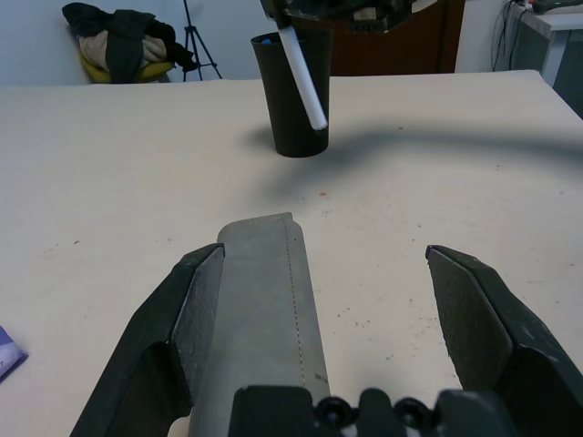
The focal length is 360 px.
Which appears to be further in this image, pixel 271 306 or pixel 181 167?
pixel 181 167

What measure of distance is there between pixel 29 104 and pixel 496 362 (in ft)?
3.059

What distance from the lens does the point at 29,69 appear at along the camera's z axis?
4.407 ft

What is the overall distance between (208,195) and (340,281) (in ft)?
0.548

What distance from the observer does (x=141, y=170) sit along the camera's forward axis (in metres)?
0.398

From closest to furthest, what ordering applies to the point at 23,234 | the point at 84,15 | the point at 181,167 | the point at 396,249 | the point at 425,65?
the point at 396,249, the point at 23,234, the point at 181,167, the point at 84,15, the point at 425,65

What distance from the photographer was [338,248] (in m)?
0.252

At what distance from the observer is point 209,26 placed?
2060 millimetres

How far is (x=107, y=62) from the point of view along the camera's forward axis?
135.9cm

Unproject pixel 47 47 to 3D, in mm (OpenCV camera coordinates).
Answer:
(-967, -675, 1398)

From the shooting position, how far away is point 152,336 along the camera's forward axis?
0.249 feet

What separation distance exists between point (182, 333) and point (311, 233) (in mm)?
193

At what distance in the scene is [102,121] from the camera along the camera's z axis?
1.885 ft

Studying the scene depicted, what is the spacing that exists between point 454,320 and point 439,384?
80 mm

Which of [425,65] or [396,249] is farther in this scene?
[425,65]

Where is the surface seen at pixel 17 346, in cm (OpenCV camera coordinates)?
(-15.3, 7.1, 19.6)

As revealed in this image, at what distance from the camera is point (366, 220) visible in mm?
275
